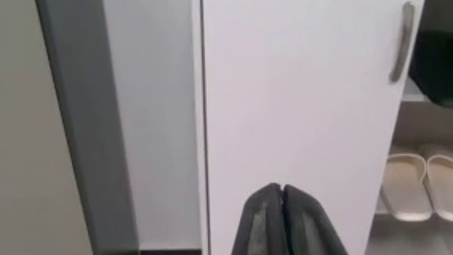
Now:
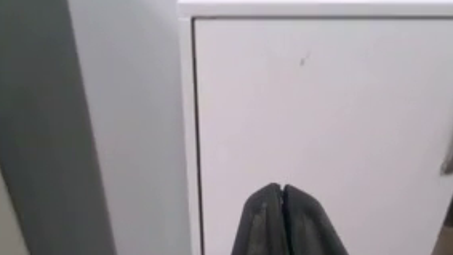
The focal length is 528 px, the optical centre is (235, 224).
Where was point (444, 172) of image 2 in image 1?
[390, 80]
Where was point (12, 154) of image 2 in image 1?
[61, 64]
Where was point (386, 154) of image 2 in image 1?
[346, 65]
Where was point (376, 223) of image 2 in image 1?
[342, 126]
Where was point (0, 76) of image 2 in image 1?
[55, 2]
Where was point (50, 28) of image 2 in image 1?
out of view
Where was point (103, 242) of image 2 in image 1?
[121, 173]
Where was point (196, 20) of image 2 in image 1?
out of view
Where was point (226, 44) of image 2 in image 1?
out of view
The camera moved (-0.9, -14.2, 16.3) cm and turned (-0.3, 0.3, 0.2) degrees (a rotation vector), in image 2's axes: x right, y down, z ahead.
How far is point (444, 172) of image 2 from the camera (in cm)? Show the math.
In image 1: (390, 80)
Lens distortion: small
Corrected for the turn = (390, 80) rotated by (0.3, -0.3, -0.2) degrees = (387, 77)
Disparity in y = 77 − 172 = -95 px
Pixels from centre = 77 − 224 = -147 px
Depth = (focal length × move down − pixels from centre × move ahead) / disparity = (528 × (-14.2) − (-147) × 16.3) / (-95) = (-7497.6 − (-2396.1)) / (-95) = -5101.5 / (-95) = 53.7 cm
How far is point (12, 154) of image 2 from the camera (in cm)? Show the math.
In image 1: (61, 64)
Lens distortion: small
Corrected for the turn = (61, 64) rotated by (0.3, -0.3, -0.2) degrees = (57, 61)
Disparity in y = 61 − 154 = -93 px
Pixels from centre = 61 − 224 = -163 px
Depth = (focal length × move down − pixels from centre × move ahead) / disparity = (528 × (-14.2) − (-163) × 16.3) / (-93) = (-7497.6 − (-2656.9)) / (-93) = -4840.7 / (-93) = 52.1 cm
